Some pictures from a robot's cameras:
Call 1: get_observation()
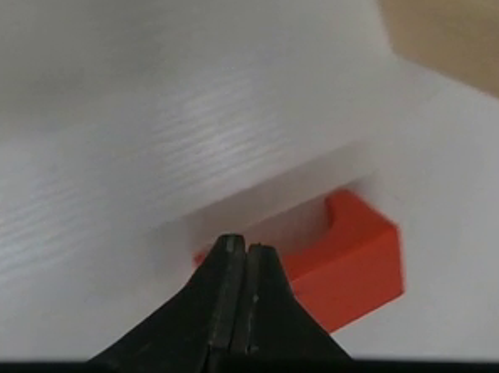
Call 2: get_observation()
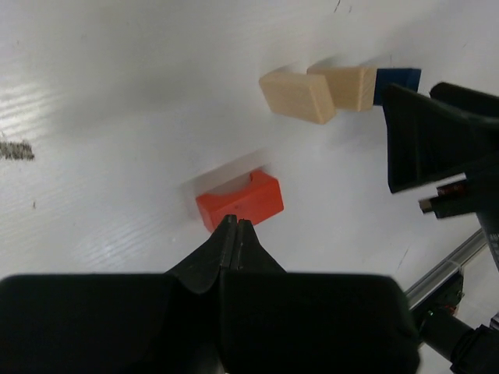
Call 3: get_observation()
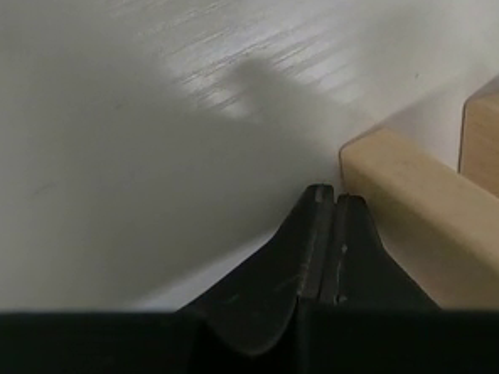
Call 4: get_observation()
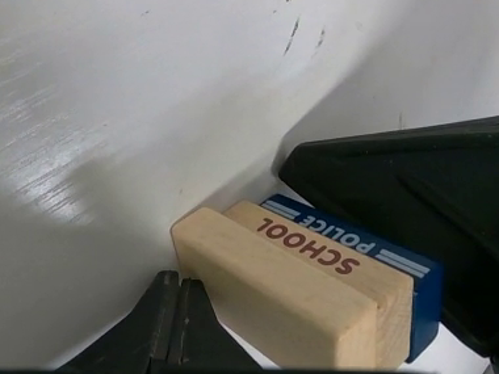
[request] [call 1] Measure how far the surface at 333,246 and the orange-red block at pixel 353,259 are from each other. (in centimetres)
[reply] 0.7cm
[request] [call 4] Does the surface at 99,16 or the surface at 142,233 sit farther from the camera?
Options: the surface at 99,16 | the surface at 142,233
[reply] the surface at 142,233
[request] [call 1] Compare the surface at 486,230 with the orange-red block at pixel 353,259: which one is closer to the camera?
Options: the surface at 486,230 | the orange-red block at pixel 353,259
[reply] the orange-red block at pixel 353,259
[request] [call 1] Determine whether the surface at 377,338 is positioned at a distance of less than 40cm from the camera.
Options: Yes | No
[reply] Yes
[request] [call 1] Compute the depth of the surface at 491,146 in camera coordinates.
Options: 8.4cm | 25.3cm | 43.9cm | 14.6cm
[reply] 25.3cm
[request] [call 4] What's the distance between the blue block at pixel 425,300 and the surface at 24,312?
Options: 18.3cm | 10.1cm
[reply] 10.1cm
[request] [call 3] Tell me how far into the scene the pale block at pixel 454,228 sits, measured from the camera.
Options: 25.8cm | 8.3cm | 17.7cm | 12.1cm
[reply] 12.1cm
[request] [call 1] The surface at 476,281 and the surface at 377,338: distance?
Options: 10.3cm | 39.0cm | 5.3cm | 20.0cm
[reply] 5.3cm
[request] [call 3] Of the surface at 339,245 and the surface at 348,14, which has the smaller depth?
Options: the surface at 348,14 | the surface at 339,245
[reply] the surface at 339,245
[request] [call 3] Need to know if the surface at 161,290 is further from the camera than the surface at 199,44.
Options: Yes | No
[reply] Yes
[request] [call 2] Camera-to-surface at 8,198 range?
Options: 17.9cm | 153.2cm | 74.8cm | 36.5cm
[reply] 17.9cm
